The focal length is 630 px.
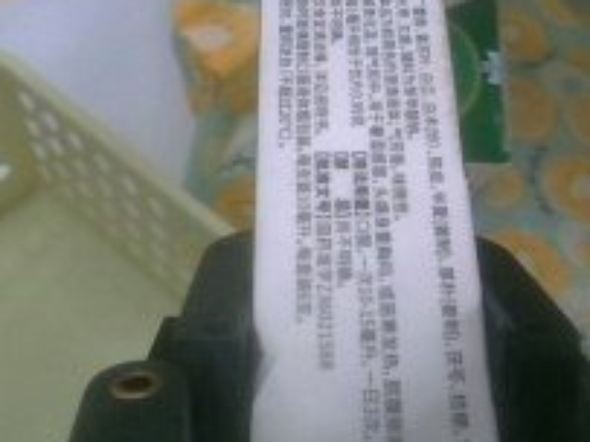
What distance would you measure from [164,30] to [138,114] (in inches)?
2.74

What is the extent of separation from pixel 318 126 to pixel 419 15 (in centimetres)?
2.4

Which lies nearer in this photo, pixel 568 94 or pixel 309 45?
pixel 309 45

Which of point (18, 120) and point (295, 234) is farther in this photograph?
point (18, 120)

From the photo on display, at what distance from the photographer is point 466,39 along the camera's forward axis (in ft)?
0.92

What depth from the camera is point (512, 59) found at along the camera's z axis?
40.5 centimetres

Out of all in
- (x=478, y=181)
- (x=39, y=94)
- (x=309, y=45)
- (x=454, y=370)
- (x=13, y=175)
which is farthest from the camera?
(x=478, y=181)

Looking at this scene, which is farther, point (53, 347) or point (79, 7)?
point (79, 7)

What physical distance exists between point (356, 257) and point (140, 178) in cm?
17.4

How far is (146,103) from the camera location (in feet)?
1.17

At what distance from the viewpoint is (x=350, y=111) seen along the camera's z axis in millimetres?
83

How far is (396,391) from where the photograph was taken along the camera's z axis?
66 millimetres

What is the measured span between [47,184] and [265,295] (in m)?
0.26

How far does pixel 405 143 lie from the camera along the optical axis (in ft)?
0.27

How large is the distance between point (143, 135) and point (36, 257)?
0.296ft

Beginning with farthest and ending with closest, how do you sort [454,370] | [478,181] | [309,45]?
[478,181]
[309,45]
[454,370]

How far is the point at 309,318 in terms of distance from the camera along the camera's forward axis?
2.77 inches

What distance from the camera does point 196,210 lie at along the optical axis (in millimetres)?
226

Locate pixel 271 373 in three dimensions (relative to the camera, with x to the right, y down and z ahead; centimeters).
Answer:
(-0.3, 1.7, 6.8)

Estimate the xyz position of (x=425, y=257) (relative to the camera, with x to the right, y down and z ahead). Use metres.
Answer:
(0.015, 0.004, 0.074)

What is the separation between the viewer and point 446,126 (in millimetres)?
82

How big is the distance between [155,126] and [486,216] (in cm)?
18.7

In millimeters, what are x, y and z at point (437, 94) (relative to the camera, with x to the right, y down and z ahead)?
(19, -17, 84)
